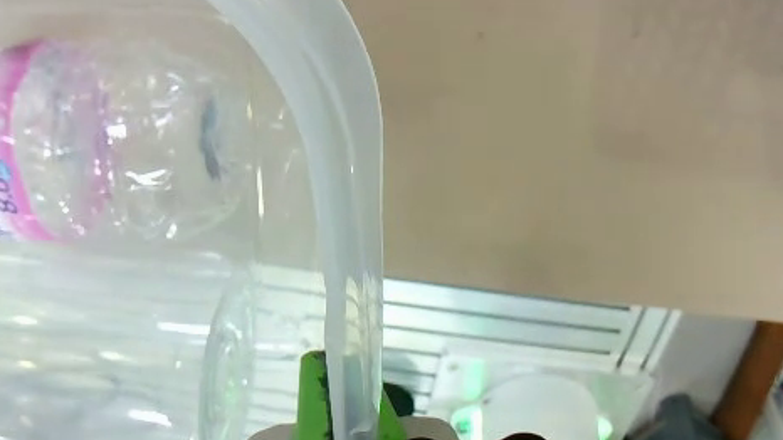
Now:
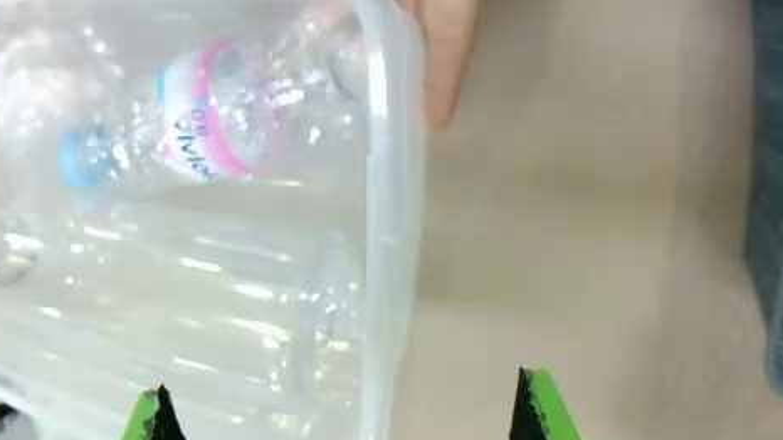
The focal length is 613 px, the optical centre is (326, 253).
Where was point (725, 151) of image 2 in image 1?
out of view
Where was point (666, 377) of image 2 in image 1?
[621, 26]
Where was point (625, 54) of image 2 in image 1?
out of view
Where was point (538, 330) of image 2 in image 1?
out of view
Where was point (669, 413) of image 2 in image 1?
[627, 76]
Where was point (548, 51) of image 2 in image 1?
out of view
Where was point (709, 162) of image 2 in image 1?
out of view
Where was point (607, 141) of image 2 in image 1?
out of view
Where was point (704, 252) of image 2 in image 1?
out of view
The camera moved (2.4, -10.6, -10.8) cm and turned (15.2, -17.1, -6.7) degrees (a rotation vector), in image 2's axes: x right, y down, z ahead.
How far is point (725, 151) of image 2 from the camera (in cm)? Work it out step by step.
Match in image 1: out of view, so can't triangulate
Depth ≈ 29.6 cm
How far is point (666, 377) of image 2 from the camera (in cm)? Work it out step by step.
Match in image 1: (621, 26)
Lens distortion: too large to triangulate
Depth ≈ 35.0 cm
